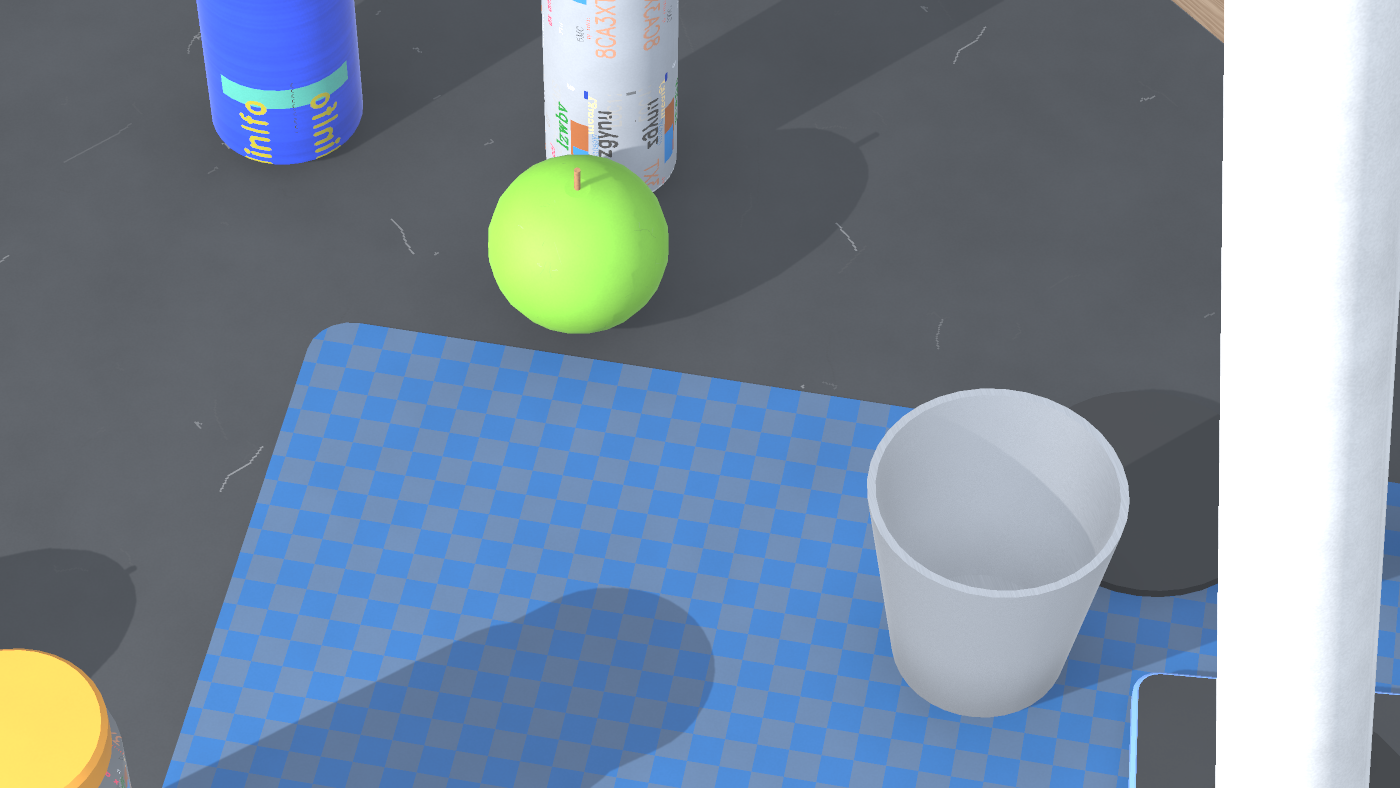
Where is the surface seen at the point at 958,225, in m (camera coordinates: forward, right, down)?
(1.452, 0.104, -0.068)

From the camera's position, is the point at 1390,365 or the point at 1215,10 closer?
the point at 1390,365

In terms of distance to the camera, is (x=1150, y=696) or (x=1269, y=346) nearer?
(x=1269, y=346)

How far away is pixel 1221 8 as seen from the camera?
2.75 meters

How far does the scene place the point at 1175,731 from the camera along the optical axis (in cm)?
129.1

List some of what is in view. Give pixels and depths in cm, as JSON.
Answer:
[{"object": "cup", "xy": [991, 528], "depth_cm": 132.1}]

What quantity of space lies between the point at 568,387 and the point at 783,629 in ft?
0.46

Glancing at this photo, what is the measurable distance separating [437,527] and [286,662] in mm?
81

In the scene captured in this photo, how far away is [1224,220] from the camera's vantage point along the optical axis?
902mm

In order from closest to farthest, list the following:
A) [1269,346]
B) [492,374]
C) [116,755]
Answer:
[1269,346]
[116,755]
[492,374]

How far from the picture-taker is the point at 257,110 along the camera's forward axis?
143.6 centimetres

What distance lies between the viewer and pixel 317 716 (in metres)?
1.30

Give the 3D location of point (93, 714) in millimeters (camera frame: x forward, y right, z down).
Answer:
(1144, -192, 101)

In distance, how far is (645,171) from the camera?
144.2 cm

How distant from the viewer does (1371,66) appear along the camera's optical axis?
83.9 centimetres

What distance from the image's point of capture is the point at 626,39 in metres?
1.38

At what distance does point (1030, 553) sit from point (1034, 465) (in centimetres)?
4.3

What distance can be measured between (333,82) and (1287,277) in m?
0.63
